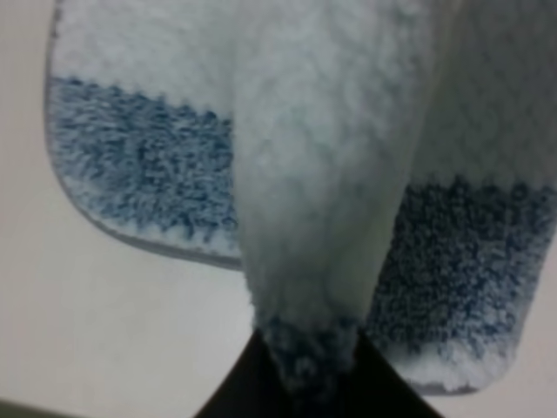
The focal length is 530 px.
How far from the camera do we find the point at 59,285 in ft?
0.704

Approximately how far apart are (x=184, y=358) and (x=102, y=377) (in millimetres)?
38

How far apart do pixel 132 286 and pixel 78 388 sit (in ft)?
0.180

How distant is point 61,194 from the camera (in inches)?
8.09

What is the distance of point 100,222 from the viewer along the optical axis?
201mm

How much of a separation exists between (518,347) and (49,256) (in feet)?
0.586

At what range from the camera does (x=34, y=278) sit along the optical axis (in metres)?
0.216

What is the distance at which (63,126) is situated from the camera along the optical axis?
0.192 metres

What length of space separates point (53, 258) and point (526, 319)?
17.7 centimetres

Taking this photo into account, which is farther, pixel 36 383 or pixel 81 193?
pixel 36 383

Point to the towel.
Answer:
[305, 262]

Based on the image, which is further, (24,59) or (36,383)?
(36,383)

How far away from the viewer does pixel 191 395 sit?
215 mm

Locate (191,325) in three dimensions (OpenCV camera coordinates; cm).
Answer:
(-3.4, 4.6, 20.8)

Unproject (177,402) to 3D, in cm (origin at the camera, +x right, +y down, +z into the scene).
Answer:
(-4.1, 8.0, 21.7)

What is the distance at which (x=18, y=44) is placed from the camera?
0.640 feet

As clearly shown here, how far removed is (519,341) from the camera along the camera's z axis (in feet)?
0.604
